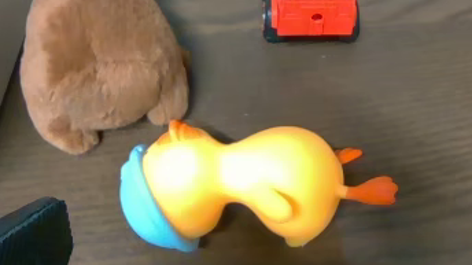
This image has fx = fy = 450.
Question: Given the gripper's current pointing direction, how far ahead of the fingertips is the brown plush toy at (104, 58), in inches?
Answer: 5.1 in

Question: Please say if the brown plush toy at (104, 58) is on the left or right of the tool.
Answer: Left

